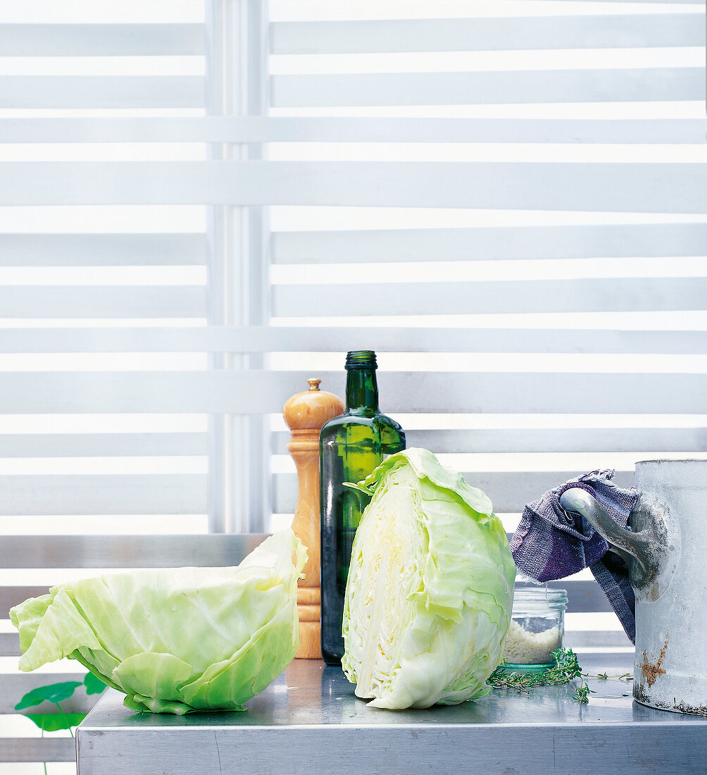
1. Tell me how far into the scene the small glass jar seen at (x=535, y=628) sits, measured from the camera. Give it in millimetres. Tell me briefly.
1162 mm from the camera.
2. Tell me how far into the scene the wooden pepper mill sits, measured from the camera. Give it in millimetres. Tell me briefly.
1227 mm from the camera.
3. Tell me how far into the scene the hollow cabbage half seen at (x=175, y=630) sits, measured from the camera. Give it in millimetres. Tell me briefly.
973 mm from the camera.
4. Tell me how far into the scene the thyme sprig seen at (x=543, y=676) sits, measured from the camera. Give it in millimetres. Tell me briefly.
1100 mm from the camera.
